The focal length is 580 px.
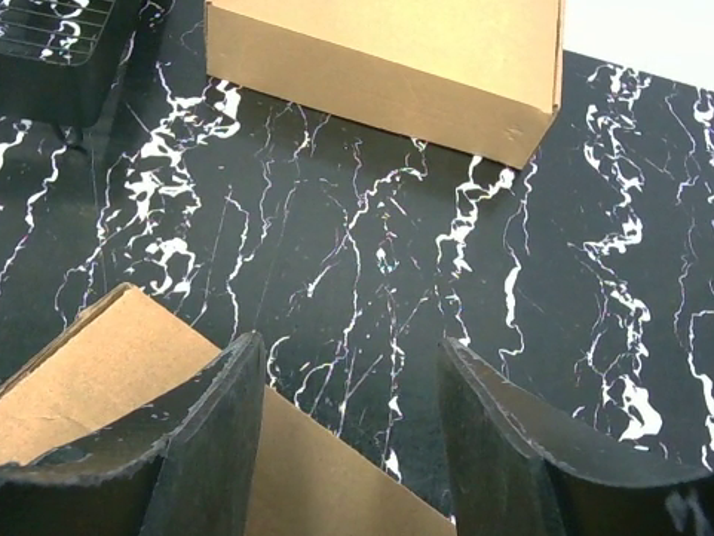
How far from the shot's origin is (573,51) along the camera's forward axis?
22.04 inches

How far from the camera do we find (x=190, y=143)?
41.4cm

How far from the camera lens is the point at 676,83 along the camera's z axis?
0.566 metres

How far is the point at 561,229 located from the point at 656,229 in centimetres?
8.5

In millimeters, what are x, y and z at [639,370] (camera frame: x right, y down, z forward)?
(189, 68, 386)

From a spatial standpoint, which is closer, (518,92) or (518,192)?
(518,92)

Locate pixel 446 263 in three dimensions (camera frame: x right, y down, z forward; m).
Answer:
(0.061, -0.003, 0.402)

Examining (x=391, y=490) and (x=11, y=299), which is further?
(x=11, y=299)

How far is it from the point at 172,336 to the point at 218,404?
0.181 ft

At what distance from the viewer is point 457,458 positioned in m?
0.122

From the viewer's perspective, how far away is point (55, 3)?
460 millimetres

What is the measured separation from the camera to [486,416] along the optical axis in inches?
3.78

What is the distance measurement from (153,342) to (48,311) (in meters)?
0.223

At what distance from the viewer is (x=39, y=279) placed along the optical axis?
0.341m

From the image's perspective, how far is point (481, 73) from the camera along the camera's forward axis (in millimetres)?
418

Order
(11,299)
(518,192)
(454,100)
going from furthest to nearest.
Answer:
(518,192) → (454,100) → (11,299)

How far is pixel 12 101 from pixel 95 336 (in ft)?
0.943

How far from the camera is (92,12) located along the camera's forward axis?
1.521ft

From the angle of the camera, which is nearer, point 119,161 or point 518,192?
point 119,161

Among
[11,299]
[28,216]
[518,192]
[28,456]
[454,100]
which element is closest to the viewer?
[28,456]

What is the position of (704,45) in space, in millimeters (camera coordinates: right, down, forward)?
(340, -218, 567)

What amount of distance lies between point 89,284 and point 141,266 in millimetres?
31

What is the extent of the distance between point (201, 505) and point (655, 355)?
0.382 metres
